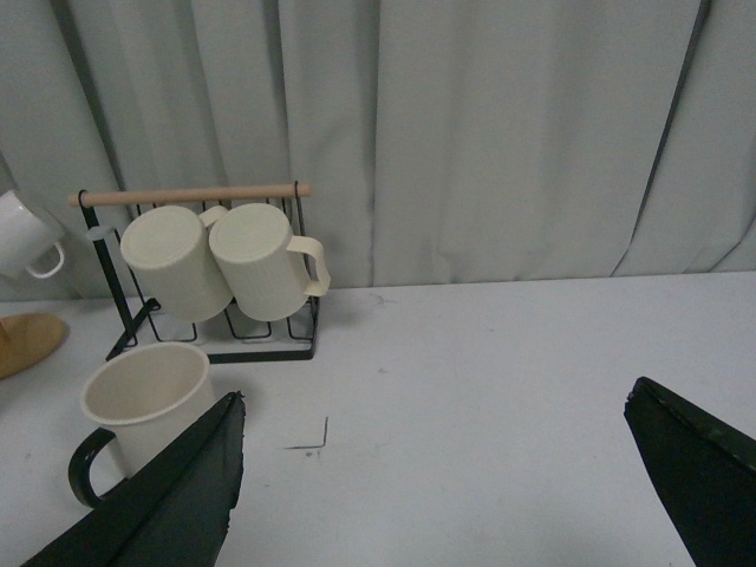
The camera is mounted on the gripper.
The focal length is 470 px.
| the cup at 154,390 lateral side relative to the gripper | left |
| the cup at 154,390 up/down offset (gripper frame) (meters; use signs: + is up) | -0.213 |
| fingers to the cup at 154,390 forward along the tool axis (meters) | 0.235 |
